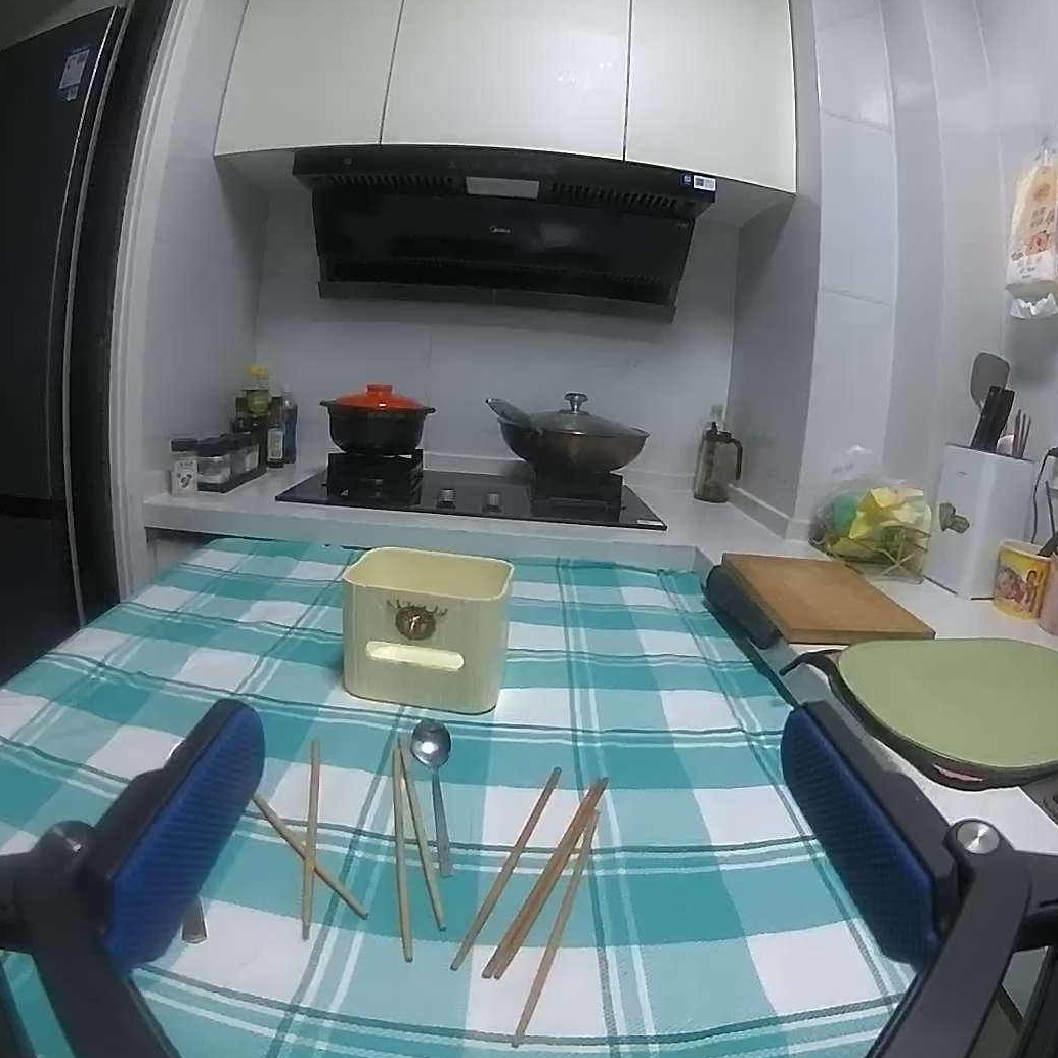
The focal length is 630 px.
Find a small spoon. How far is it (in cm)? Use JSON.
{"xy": [430, 739], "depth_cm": 51.7}
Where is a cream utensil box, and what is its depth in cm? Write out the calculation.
Position in the image: (425, 619)
Edges: (343, 620), (506, 639)
Apparent size = √((506 - 343)² + (639 - 620)²) = 164 px
Physical size ≈ 15.9 cm
Distance = focal length · physical size / apparent size = 630 · 15.9 / 164 = 61.1 cm
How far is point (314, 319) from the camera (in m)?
1.521
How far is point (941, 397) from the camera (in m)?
0.933
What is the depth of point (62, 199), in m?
0.845
